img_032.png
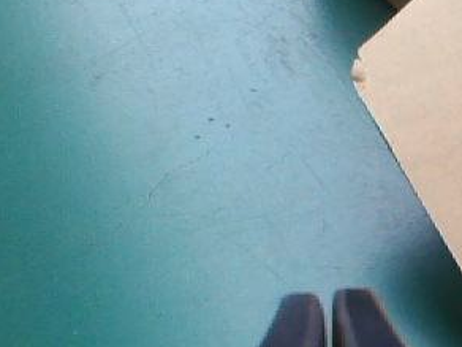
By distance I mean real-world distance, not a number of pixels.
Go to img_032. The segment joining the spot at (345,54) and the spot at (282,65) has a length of 4 cm.
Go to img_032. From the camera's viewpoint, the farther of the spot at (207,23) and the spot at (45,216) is the spot at (207,23).
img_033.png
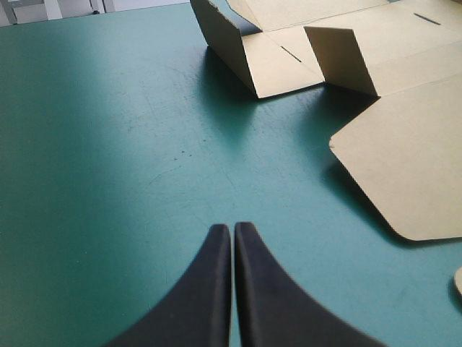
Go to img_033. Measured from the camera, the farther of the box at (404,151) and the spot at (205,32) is the spot at (205,32).
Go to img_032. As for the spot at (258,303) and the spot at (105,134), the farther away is the spot at (105,134).
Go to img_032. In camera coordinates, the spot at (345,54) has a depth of 45 cm.
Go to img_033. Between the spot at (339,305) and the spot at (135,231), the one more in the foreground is the spot at (339,305).
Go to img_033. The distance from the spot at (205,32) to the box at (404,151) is 34 cm.
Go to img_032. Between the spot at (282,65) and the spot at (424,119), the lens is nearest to the spot at (424,119).
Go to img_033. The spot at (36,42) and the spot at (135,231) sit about 45 cm from each other.
